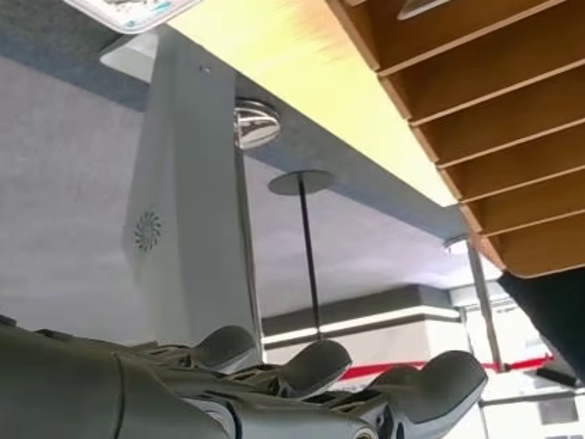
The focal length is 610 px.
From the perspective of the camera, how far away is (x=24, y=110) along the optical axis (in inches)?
79.58

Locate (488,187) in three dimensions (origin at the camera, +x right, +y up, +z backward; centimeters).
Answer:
(8.1, 1.3, -24.9)

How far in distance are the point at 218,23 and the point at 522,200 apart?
167 millimetres

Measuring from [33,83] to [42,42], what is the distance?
22.7 centimetres

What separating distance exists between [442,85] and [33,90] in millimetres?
1938

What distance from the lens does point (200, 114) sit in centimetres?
159.3

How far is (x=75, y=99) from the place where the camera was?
198.5cm

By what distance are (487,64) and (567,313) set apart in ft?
2.097

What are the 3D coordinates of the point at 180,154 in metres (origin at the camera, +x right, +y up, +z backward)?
(-0.272, 0.159, -1.490)

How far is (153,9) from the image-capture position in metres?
0.241

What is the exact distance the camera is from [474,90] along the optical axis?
0.690 ft

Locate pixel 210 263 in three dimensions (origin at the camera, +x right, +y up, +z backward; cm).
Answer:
(-19.8, -10.7, -146.7)

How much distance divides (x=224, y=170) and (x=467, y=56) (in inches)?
55.97

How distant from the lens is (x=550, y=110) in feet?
0.714

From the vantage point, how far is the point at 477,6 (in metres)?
0.190

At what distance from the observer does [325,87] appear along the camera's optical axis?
381 millimetres

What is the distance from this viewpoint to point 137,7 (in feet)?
0.784

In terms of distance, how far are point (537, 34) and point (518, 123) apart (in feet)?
0.111
